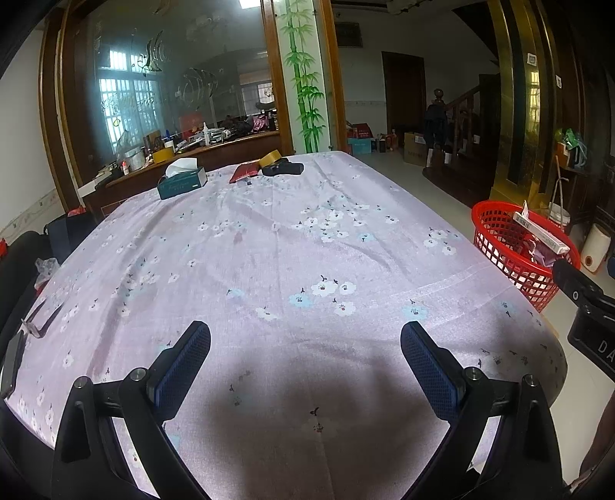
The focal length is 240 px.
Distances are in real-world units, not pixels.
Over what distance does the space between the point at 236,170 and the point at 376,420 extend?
0.727 meters

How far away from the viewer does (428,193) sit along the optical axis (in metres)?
2.282

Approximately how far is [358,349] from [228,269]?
0.627 ft

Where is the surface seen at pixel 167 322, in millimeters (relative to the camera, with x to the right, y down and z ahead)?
(-154, 74, 224)

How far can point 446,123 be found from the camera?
2.140 m

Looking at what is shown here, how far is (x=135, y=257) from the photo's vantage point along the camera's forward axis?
339 mm

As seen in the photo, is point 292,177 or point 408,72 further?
point 408,72

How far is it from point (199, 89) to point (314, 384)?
126.4cm

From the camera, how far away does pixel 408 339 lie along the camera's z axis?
0.322ft

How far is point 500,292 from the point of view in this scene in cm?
18.4

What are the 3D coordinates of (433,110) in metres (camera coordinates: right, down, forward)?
(1.550, -1.762, 2.160)

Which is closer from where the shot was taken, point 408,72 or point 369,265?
point 369,265

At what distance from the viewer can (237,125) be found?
35.26 inches

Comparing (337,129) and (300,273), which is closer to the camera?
(300,273)

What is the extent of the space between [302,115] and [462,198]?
199.1 cm

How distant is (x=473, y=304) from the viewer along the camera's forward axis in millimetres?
184

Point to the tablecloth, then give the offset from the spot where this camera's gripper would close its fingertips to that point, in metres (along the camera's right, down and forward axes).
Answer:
(269, 262), offset (-0.045, -0.027, 0.164)

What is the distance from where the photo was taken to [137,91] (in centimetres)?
77.8
